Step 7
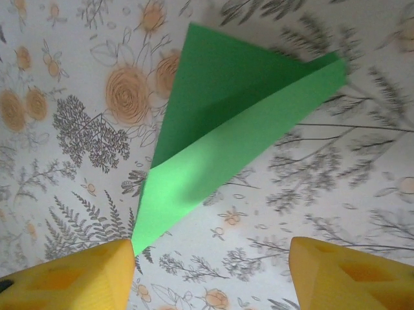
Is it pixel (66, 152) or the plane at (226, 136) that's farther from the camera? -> Pixel (66, 152).
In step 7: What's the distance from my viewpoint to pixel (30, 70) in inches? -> 8.5 inches.
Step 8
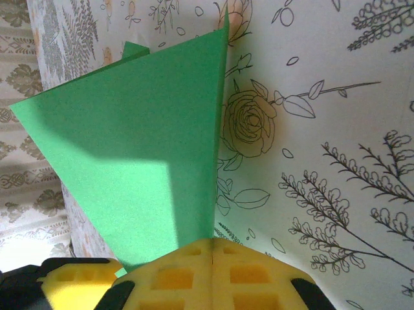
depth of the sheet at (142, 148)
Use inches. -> 4.5 inches.
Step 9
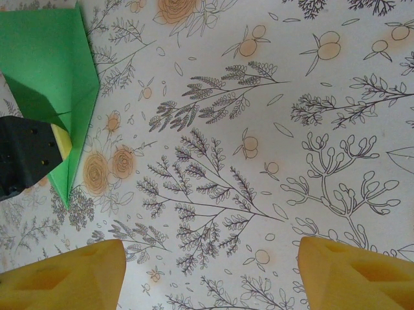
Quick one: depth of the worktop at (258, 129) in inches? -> 6.1 inches.
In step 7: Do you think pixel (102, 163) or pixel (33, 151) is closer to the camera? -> Pixel (102, 163).
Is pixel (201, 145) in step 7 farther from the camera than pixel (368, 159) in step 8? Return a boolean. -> True
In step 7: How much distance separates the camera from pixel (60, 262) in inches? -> 2.9 inches.
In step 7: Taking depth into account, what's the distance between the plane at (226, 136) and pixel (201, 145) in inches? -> 0.5 inches.
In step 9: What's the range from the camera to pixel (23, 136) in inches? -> 7.9 inches.
